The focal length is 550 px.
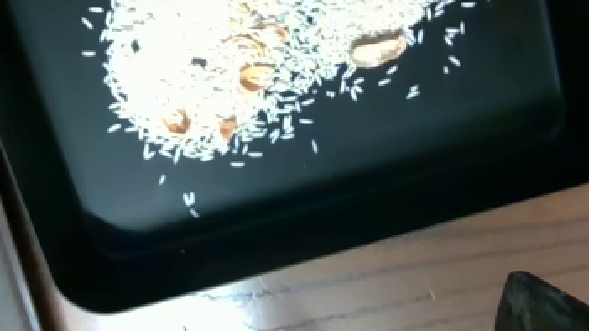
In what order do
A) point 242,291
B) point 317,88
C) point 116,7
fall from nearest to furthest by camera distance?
point 116,7 < point 317,88 < point 242,291

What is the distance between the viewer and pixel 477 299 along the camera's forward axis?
315mm

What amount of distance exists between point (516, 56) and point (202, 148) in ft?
0.530

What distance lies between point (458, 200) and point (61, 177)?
19.3cm

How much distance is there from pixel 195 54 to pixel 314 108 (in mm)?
64

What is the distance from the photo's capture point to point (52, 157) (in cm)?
25.8

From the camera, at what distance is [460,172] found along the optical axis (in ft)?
0.948

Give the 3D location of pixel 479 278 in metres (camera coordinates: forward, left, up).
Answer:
(0.312, -0.097, -0.059)

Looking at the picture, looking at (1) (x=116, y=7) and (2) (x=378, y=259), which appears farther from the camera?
(2) (x=378, y=259)

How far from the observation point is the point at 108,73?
25.4 cm

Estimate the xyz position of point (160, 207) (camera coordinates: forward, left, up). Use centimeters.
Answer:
(27.6, 6.9, -2.1)

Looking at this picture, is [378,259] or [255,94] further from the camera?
[378,259]

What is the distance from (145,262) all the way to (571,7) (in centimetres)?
23.9

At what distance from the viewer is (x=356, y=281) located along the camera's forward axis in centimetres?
30.4

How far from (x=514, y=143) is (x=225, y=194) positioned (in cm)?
14.9

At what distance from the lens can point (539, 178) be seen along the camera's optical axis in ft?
0.895

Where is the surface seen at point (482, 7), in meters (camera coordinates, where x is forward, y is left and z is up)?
(0.271, -0.090, 0.077)

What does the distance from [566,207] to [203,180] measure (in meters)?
0.190

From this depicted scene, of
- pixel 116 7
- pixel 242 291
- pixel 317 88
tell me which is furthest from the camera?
pixel 242 291

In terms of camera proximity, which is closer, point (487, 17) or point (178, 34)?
point (178, 34)

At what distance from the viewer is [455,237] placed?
30.4 cm

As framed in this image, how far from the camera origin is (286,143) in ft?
0.905

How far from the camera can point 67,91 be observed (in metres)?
0.255
